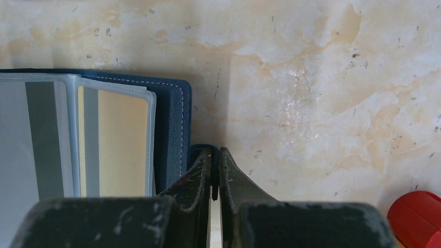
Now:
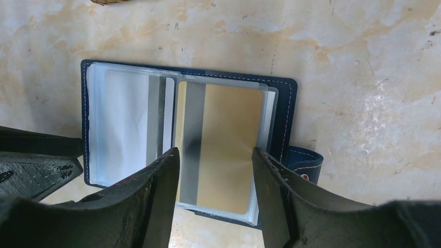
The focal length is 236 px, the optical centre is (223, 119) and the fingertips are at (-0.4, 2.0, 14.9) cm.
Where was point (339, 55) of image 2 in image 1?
[281, 71]
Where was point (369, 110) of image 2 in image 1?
[307, 122]
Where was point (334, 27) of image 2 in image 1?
[276, 44]
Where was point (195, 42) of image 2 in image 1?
[132, 52]
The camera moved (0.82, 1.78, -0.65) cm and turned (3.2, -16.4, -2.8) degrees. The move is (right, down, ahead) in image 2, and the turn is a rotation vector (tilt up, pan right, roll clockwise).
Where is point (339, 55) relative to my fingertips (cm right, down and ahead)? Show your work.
Same point in image 1: (281, 71)
Lens distortion: small
Without the rotation = (281, 71) rotated by (-3.2, 16.4, 2.8) degrees = (362, 85)
Disparity in y = 85 − 55 = 30 px
Pixels from centre = 85 − 119 = -34 px
Depth = (focal length × move down − pixels from centre × move ahead) ÷ disparity = (236 × 1.78 − (-34) × (-0.65)) ÷ 30 = (420.08 − 22.1) ÷ 30 = 397.98 ÷ 30 = 13.3 cm
Right of the camera = (x − centre x) × depth ÷ focal length = (339 − 223) × 13.3 ÷ 236 = 6.5 cm
Down from the camera = (y − centre y) × depth ÷ focal length = (55 − 119) × 13.3 ÷ 236 = -3.6 cm
From the fingertips = (right, down, depth) − fingertips = (6.5, -3.6, 13.3) − (-0.4, 2.0, 14.9) = (6.9, -5.6, -1.6) cm
Between the fingers? no
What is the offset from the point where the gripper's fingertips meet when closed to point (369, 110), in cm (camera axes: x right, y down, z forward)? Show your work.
Same point in image 1: (307, 122)
Lens distortion: small
Without the rotation = (307, 122) rotated by (-3.2, 16.4, 2.8) degrees = (394, 144)
Disparity in y = 144 − 110 = 34 px
Pixels from centre = 144 − 119 = 25 px
Depth = (focal length × move down − pixels from centre × move ahead) ÷ disparity = (236 × 1.78 − 25 × (-0.65)) ÷ 34 = (420.08 − (-16.25)) ÷ 34 = 436.33 ÷ 34 = 12.8 cm
Right of the camera ≈ 8.1 cm
Down from the camera ≈ -0.5 cm
From the fingertips = (right, down, depth) − fingertips = (8.1, -0.5, 12.8) − (-0.4, 2.0, 14.9) = (8.5, -2.5, -2.1) cm
Between the fingers? no
